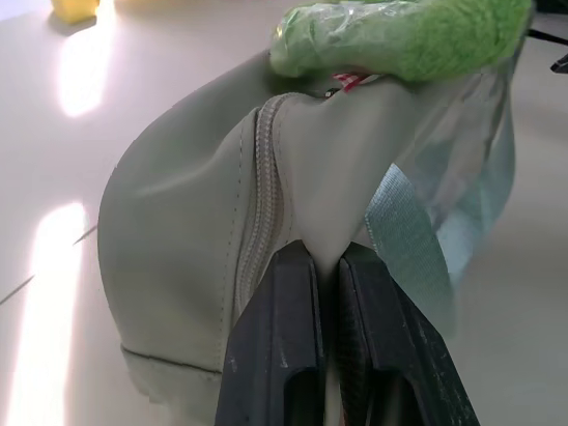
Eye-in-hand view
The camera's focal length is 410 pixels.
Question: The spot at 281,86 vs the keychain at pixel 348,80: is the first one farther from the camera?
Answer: yes

